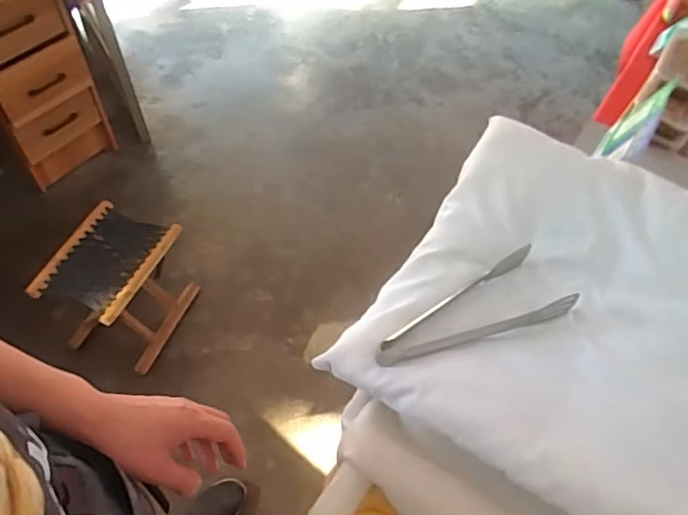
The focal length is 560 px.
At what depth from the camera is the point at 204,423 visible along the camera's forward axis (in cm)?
54.3

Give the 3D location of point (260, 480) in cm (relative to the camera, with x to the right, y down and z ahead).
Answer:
(-21.4, 57.4, 144.4)

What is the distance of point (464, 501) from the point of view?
534 millimetres

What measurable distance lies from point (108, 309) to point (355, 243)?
81.8 centimetres

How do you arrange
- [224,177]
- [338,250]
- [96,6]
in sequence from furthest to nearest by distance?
1. [96,6]
2. [224,177]
3. [338,250]

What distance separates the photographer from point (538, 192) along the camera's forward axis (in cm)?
70.2

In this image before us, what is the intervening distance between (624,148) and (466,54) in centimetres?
186.5

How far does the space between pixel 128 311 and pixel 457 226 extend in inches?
47.70

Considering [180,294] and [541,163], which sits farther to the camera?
[180,294]

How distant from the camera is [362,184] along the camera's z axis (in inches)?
81.54

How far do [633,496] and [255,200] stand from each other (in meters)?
1.74

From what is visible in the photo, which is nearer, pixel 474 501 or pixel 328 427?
pixel 474 501

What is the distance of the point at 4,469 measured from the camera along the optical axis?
298 millimetres

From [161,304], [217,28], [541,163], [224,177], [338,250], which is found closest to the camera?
[541,163]

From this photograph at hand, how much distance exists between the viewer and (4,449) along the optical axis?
305mm

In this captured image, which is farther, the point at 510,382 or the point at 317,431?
the point at 317,431

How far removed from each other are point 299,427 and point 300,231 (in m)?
0.71

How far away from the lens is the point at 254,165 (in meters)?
2.18

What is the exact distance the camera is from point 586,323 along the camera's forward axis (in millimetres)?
624

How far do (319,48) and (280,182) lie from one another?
3.008 ft

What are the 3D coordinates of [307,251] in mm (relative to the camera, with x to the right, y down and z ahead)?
(-126, -21, 1904)

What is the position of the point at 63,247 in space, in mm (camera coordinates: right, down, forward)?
(-751, -26, 1506)

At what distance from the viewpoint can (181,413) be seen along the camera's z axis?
1.768 feet
